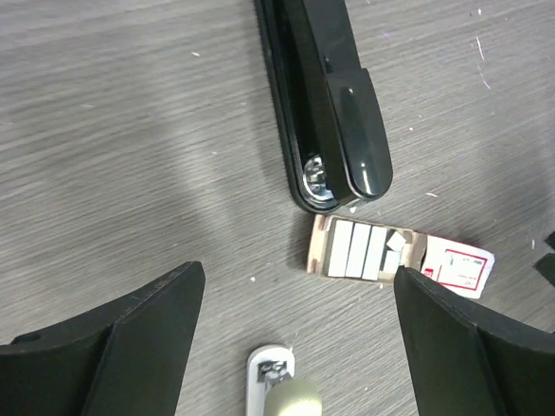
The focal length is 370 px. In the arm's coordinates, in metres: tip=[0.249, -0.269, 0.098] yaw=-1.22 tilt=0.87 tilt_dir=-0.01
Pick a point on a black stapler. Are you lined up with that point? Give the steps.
Black stapler: pixel (337, 160)
Where the gripper would land, going straight down: (247, 245)
Offset right in the picture ≈ 0.031 m
Offset up in the picture ≈ 0.047 m
Picture right, in the arm's axes = (cos(yaw), sin(yaw)) = (cos(-1.22), sin(-1.22)) = (0.344, -0.939)
Picture up, in the arm's axes = (-sin(yaw), cos(yaw)) = (0.939, 0.344)
Move = offset right × picture right + offset up × picture up = 0.031 × (0.344, -0.939) + 0.047 × (0.939, 0.344) = (0.055, -0.013) m
Target = tip + move = (0.249, -0.269) + (0.055, -0.013) = (0.304, -0.282) m
Length of the move = √(0.055² + (-0.013)²) = 0.057 m
Lined up (within 0.02 m)? 0.057 ≥ 0.02, so no
